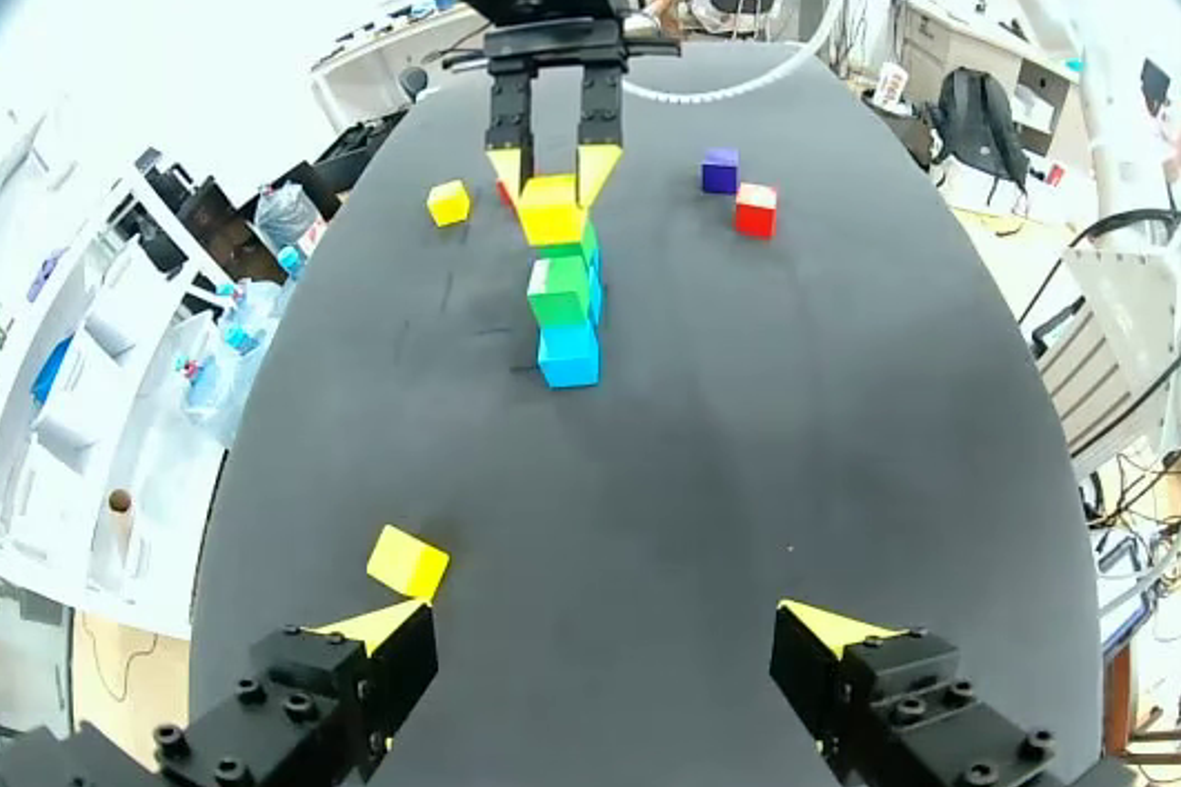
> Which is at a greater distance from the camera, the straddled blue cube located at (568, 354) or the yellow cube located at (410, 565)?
The straddled blue cube.
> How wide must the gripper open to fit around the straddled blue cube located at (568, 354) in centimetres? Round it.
Approximately 3 cm.
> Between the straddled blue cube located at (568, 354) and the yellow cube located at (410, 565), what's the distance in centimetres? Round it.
Approximately 15 cm.
